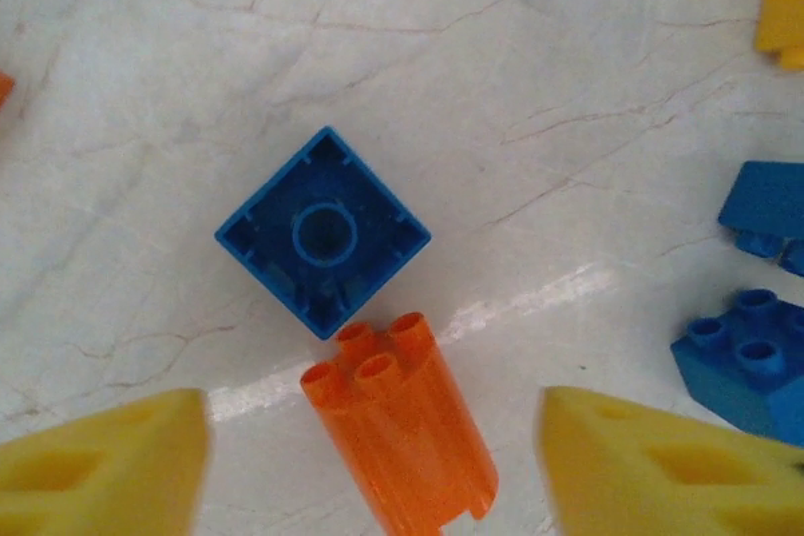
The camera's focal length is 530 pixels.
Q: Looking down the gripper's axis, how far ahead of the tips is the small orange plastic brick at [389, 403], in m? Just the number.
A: 0.016
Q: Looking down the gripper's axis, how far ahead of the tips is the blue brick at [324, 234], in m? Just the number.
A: 0.037
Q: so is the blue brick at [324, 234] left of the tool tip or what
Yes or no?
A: yes
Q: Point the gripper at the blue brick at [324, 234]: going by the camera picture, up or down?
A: up
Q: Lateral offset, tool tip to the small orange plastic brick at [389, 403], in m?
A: 0.004 right
